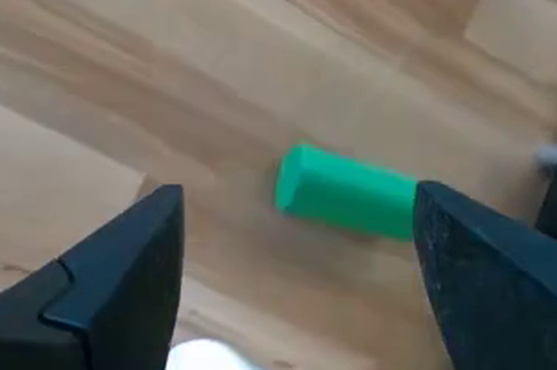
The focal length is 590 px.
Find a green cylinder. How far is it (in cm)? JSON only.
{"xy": [346, 190], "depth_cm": 25.5}
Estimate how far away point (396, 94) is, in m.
0.292
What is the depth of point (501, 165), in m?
0.306
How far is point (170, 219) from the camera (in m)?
0.091
